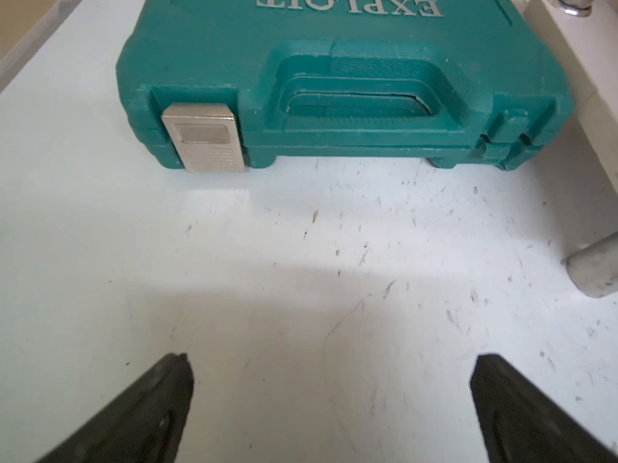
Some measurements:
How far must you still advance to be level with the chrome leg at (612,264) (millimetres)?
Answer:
59mm.
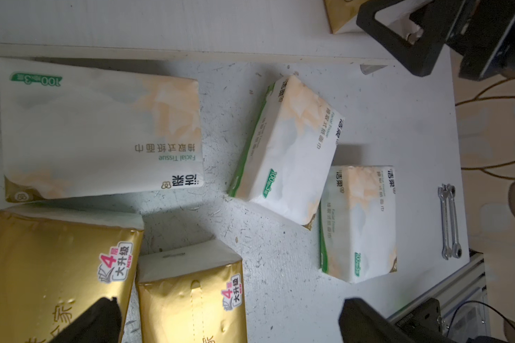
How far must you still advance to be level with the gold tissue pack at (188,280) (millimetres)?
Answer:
63mm.
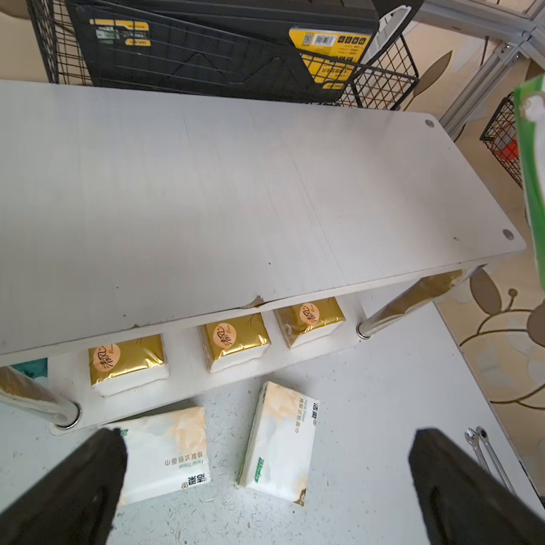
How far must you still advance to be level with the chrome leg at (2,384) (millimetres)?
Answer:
93mm.
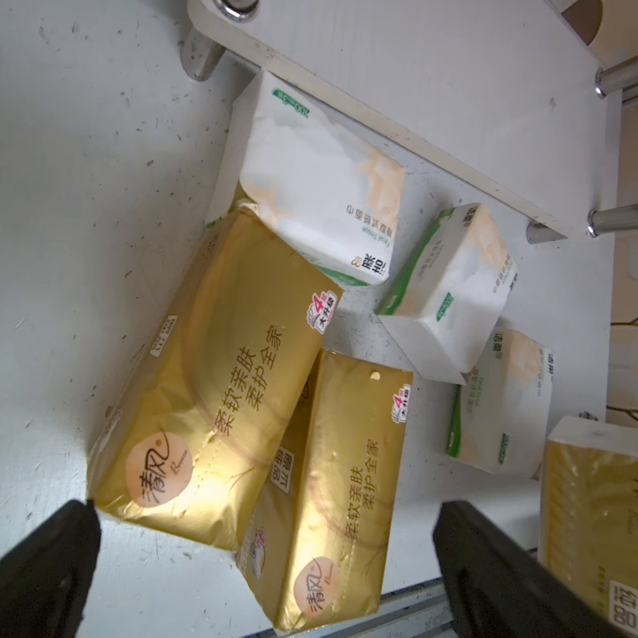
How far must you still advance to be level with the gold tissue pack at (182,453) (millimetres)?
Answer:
61mm.
